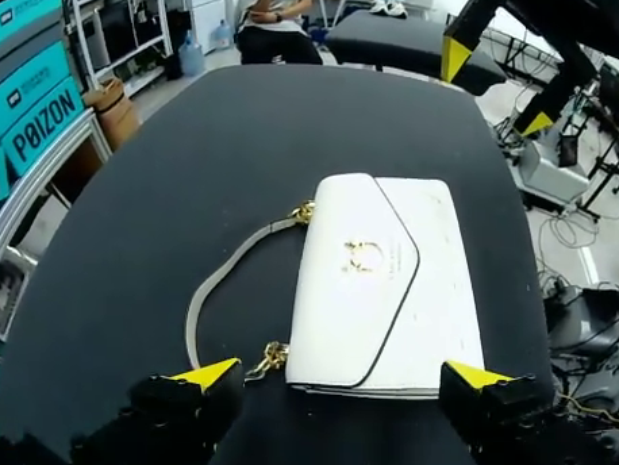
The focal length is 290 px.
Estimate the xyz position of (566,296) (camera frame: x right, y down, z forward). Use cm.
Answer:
(94.8, 20.8, 72.0)

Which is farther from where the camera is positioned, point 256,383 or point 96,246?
point 96,246

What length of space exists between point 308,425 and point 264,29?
171.3cm

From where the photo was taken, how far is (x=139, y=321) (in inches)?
9.48

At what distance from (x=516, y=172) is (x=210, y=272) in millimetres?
1877

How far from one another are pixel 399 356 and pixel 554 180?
1804 millimetres

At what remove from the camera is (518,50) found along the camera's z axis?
10.220ft

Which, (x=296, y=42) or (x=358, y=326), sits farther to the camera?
(x=296, y=42)

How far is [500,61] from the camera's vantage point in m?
3.39

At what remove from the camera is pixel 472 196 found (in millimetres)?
334

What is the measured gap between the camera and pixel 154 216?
1.072ft

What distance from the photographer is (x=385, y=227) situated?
0.749 feet

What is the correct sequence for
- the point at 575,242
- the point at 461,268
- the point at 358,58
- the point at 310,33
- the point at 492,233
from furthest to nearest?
the point at 310,33 → the point at 575,242 → the point at 358,58 → the point at 492,233 → the point at 461,268

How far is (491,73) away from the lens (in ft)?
2.59

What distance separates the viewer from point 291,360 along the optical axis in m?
0.18

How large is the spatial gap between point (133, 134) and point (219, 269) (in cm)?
42.1

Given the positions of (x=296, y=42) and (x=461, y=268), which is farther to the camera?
(x=296, y=42)

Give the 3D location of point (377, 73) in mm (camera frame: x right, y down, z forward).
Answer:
(152, -390, 604)

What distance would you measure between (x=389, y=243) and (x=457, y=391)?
14.6 cm

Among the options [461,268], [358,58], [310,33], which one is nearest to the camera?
[461,268]

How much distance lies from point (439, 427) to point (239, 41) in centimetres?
175.4

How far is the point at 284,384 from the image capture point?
0.20 metres

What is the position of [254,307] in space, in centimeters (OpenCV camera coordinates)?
(-5.0, 6.6, 24.8)
